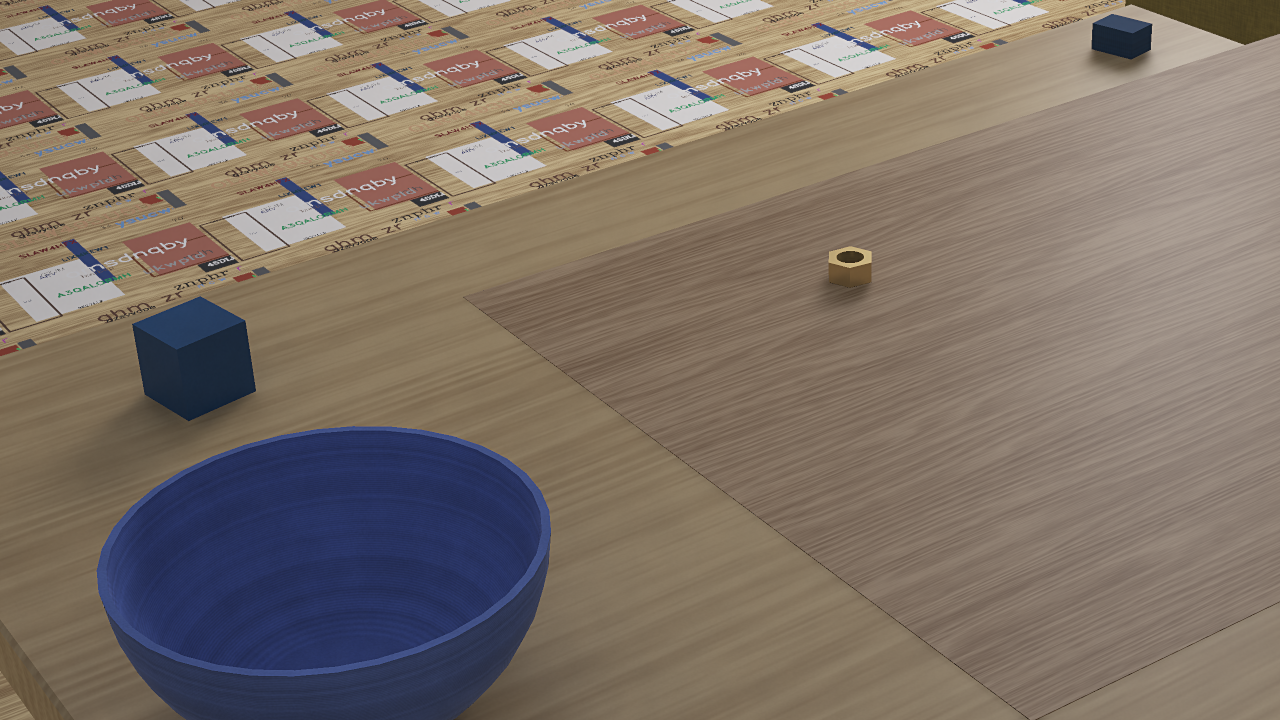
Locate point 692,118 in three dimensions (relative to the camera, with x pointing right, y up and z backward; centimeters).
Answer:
(6.6, 30.4, -281.7)

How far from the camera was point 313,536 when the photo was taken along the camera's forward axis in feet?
2.609

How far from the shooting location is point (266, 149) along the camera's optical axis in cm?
279.8

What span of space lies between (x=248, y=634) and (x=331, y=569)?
0.126 feet

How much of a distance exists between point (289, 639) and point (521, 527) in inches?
3.68

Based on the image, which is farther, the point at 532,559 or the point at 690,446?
the point at 690,446

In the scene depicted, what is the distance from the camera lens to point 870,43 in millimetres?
3017

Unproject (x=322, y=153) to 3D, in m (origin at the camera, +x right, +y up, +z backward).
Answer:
(-0.394, 0.256, -2.778)

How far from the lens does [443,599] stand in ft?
2.568

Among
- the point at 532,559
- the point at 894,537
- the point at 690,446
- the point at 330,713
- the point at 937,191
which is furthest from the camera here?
the point at 937,191

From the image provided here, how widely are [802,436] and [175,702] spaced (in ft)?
0.981

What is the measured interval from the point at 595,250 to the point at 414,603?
1.002 ft

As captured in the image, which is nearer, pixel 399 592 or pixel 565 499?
pixel 399 592

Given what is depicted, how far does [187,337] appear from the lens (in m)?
0.922

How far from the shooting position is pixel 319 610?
789mm

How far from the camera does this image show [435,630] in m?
0.778

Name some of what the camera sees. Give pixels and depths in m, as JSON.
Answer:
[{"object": "nut", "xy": [850, 267], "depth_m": 1.001}, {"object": "cube", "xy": [194, 358], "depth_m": 0.921}]

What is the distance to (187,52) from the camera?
3.118 m
